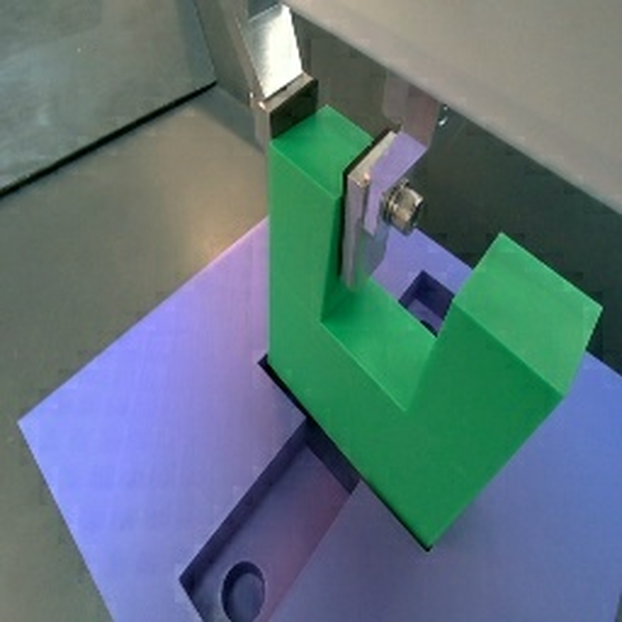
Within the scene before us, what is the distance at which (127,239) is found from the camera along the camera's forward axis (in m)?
0.322

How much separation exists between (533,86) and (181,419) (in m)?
0.169

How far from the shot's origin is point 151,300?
0.950 feet

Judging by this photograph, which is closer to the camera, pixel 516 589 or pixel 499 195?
pixel 516 589

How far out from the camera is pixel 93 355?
26.2 cm

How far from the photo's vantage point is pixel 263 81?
0.399 feet

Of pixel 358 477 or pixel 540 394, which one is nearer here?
pixel 540 394

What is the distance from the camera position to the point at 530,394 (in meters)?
0.091

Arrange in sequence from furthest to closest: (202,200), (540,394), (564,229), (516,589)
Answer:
(202,200) > (564,229) > (516,589) > (540,394)

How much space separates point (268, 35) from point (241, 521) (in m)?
0.153

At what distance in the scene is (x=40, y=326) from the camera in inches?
10.78

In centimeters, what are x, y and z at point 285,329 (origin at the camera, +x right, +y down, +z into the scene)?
(-0.8, 0.6, 16.9)

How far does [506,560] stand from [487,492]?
0.070 feet

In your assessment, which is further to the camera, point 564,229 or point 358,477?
point 564,229

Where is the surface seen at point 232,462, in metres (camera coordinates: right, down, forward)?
(-0.033, 0.052, 0.173)

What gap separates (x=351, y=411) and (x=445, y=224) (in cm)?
22.2

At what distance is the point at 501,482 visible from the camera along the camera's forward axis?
0.565 ft

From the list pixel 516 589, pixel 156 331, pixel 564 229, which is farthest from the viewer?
pixel 564 229

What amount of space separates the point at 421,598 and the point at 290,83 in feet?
0.501

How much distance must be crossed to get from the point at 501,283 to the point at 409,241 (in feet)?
0.509

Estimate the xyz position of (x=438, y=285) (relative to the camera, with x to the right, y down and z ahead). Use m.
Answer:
(0.084, -0.012, 0.237)

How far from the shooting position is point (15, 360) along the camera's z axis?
25.9cm

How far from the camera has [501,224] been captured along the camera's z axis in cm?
29.5
